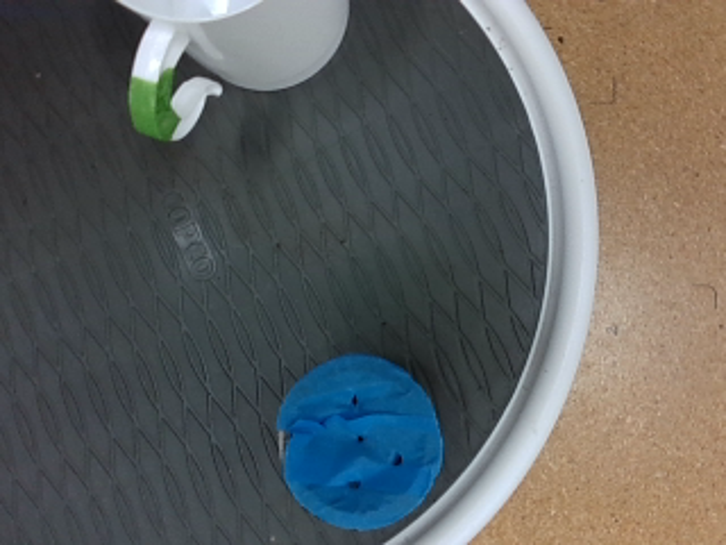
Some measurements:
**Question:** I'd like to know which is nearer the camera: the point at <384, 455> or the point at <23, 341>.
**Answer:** the point at <384, 455>

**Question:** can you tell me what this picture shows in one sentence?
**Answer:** a white mug with green on its handle and a round blue-topped object with small holes sit on a dark textured round tray with a pale rim, on a speckled tan surface.

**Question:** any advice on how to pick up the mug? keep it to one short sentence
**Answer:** grip it gently by the handle or rim and keep it upright in case there's something inside.

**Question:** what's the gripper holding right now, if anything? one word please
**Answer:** nothing

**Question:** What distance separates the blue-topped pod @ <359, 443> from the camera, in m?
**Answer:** 0.222 m

